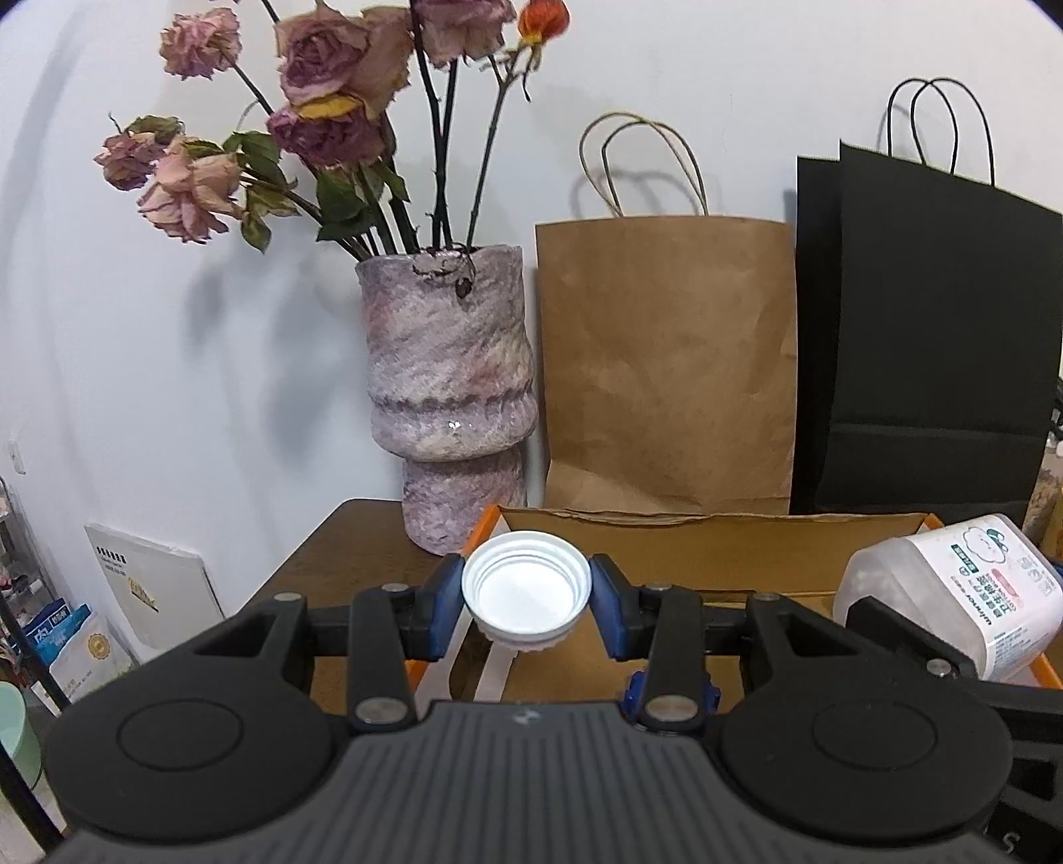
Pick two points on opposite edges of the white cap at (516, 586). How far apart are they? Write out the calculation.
Real span ≈ 3.6 cm
Endpoints: (463, 569), (584, 609)
Apparent span = √((584 − 463)² + (609 − 569)²) = 127 px
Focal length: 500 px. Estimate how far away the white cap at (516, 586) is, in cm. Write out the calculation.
Distance from the camera = focal length × real span / apparent span = 500 × 3.6 / 127 = 14.2 cm
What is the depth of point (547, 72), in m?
0.344
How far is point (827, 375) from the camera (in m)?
0.306
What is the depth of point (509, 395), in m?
0.361
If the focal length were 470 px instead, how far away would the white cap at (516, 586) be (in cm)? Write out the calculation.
Distance from the camera = focal length × real span / apparent span = 470 × 3.6 / 127 = 13.3 cm
